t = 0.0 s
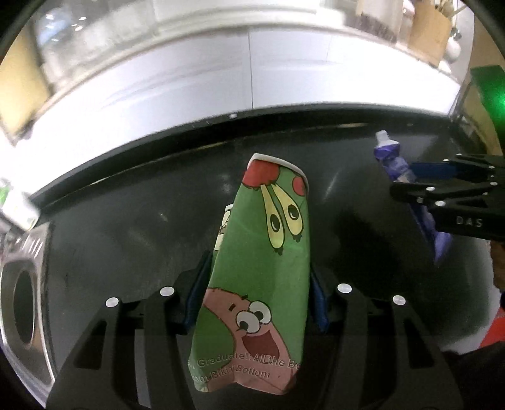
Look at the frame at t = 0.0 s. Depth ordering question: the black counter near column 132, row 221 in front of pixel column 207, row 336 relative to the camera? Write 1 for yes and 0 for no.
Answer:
0
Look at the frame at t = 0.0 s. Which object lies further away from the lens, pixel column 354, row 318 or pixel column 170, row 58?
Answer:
pixel column 170, row 58
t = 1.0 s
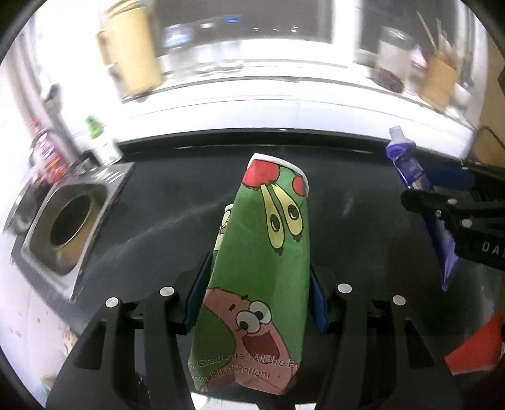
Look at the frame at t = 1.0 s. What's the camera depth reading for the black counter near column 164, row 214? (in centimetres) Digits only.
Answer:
35.5
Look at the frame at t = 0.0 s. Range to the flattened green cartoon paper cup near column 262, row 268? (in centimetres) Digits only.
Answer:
8.7
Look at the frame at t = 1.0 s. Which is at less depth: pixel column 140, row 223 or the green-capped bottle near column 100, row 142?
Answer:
pixel column 140, row 223
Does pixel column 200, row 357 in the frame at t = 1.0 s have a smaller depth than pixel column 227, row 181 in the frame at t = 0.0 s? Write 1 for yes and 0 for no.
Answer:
1
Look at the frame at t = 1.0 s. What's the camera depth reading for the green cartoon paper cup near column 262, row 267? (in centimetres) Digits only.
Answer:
8.7
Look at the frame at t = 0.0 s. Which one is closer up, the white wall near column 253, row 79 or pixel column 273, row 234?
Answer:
pixel column 273, row 234
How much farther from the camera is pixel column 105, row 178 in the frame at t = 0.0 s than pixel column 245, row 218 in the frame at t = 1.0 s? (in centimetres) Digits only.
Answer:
17.4
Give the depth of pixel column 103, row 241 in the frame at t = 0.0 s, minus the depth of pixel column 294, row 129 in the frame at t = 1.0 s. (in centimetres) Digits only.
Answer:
-22.5
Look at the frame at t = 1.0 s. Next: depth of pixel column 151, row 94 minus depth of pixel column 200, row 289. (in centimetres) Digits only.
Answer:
29.2
